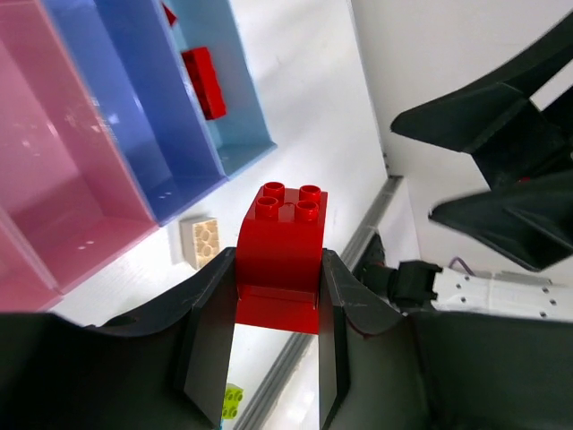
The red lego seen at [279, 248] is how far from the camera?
0.130 metres.
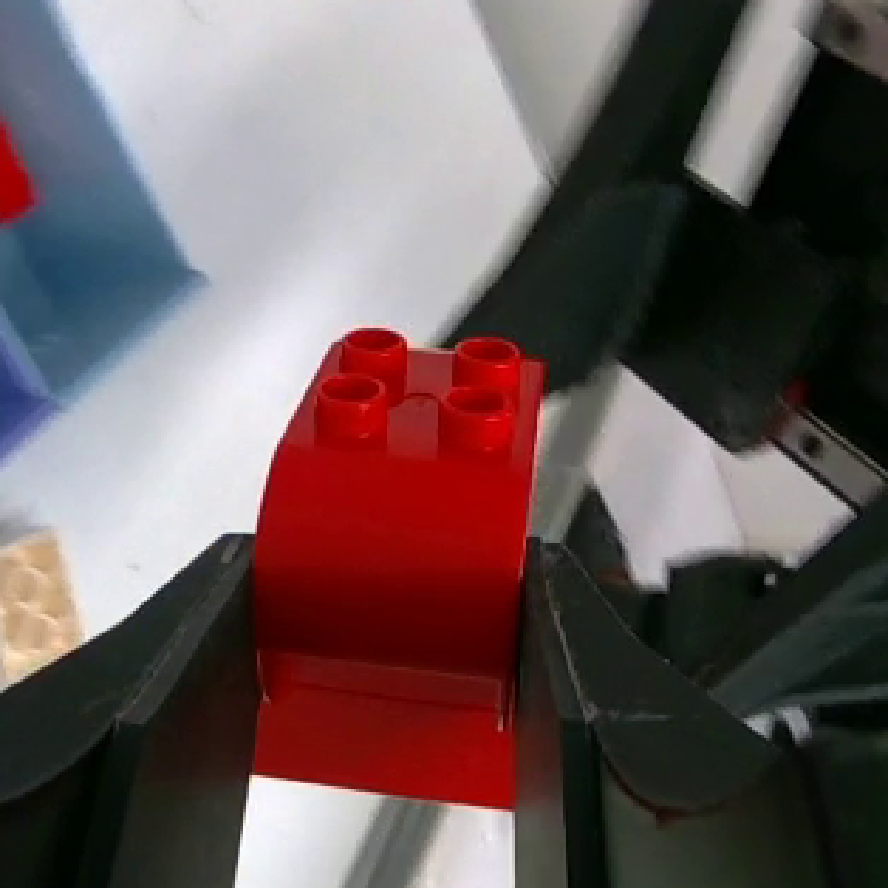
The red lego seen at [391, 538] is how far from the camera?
0.129 metres.
